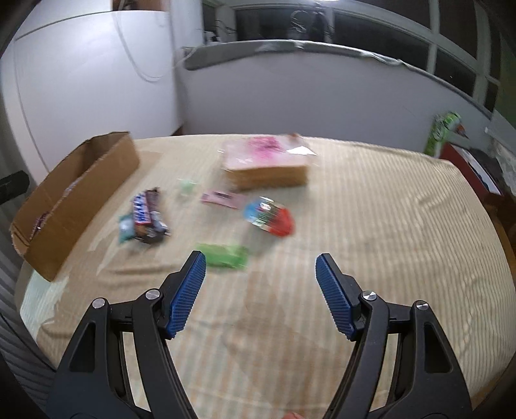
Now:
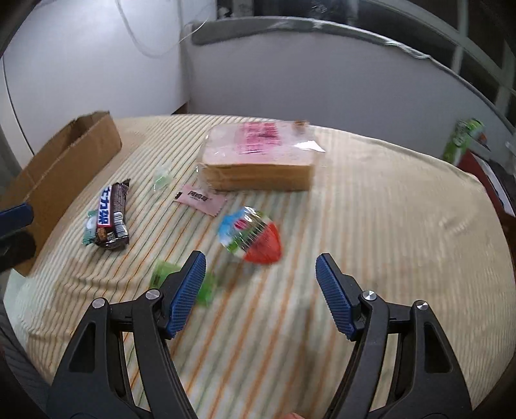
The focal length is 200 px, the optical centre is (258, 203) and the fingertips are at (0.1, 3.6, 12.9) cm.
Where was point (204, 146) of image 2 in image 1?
[222, 157]
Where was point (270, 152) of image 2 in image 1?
[274, 158]
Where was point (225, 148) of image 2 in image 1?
[240, 157]
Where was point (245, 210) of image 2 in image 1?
[263, 199]
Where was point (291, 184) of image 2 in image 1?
[292, 180]
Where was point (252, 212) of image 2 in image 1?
[268, 200]
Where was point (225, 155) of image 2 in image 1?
[242, 162]
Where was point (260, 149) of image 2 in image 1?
[267, 156]
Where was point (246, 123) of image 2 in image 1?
[251, 138]
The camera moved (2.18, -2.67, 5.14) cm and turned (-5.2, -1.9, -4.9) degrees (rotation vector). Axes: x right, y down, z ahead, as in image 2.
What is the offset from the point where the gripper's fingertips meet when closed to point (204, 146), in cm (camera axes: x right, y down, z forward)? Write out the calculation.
Match in image 1: (222, 157)
Lens distortion: too large to triangulate
Depth by eye ≈ 17.9 cm
Right of the camera ≈ -5.1 cm
Down from the camera ≈ -5.5 cm
From the fingertips = (right, down, depth) - fingertips = (-5.1, -5.5, 17.9) - (0.1, 3.6, 12.9) = (-5.2, -9.1, 5.0) cm
If I closed now, would that point be between the fingertips? no
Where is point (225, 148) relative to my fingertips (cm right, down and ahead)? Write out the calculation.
Match in image 1: (240, 157)
Lens distortion: small
Without the rotation = (240, 157) rotated by (5.2, 1.9, 4.9) degrees = (251, 136)
Parallax in x = 251 - 225 = 26 px
Pixels from centre = 251 - 258 = -7 px
Depth = (focal length · move right - pixels from centre · move ahead) / parallax = (200 · 2.18 - (-7) · 5.14) / 26 = (436 - (-35.98)) / 26 = 471.98 / 26 = 18.2 cm
Right of the camera ≈ -3.1 cm
Down from the camera ≈ -5.2 cm
From the fingertips = (right, down, depth) - fingertips = (-3.1, -5.2, 18.2) - (0.1, 3.6, 12.9) = (-3.2, -8.8, 5.3) cm
If I closed now, would that point be between the fingertips? no
